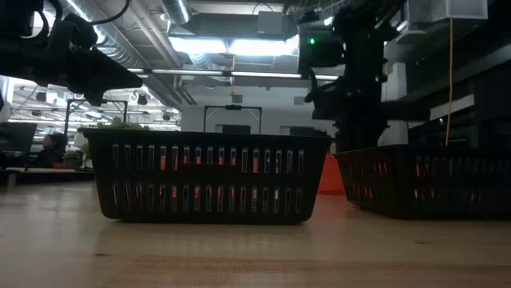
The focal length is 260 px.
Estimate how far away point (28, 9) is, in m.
0.38
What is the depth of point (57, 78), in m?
0.37
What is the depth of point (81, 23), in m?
0.39
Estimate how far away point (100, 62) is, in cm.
39.6
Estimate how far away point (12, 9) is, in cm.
36.0
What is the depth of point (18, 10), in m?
0.37
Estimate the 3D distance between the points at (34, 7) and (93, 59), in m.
0.12
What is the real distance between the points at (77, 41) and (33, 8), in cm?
6.9
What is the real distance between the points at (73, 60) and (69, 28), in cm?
6.0
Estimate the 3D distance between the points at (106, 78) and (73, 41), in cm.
7.9
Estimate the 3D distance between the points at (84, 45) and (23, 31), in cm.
7.6
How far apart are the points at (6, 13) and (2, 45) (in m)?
0.05
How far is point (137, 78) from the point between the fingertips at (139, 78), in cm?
0.7
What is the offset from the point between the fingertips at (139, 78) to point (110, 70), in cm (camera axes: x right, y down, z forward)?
-3.3, -0.6, -2.6
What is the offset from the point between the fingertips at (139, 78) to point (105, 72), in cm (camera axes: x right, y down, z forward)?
-3.8, -0.2, -2.9
